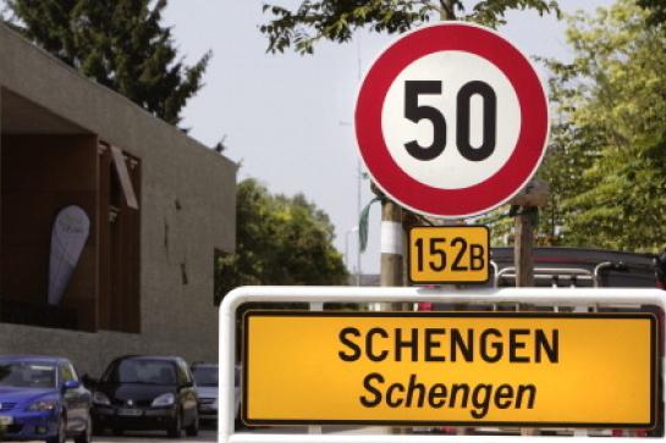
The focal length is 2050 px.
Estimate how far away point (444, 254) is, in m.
6.906
